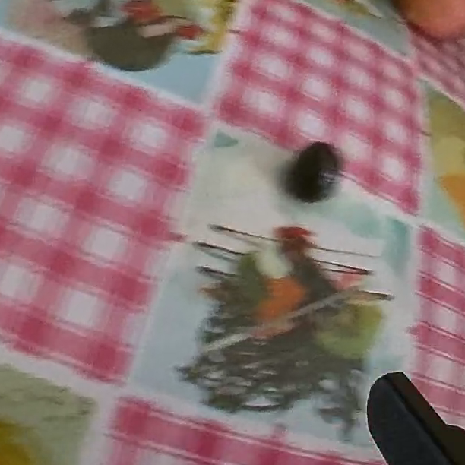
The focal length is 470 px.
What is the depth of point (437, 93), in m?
0.273
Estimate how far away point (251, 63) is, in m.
0.227
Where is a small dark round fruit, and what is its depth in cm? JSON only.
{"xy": [311, 175], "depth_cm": 18.9}
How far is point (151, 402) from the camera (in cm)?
15.4
